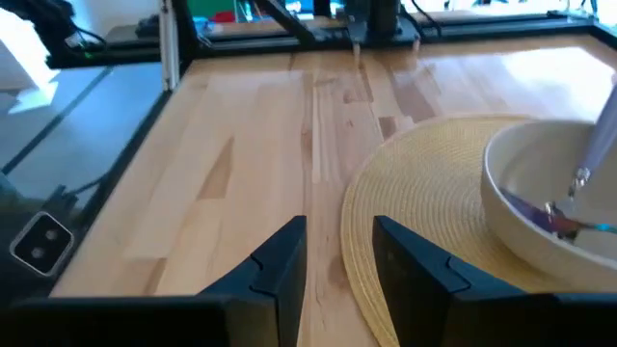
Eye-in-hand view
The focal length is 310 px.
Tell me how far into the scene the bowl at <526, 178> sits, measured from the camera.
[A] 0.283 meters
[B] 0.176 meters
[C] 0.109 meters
A
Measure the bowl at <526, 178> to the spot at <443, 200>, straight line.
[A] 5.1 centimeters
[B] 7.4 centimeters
B
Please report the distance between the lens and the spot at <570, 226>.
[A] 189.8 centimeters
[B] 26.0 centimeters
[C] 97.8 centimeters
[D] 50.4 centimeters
B
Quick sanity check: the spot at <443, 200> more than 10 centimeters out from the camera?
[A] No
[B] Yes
B
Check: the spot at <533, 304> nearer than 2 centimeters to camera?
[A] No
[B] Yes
A
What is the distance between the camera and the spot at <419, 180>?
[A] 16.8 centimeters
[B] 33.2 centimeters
B
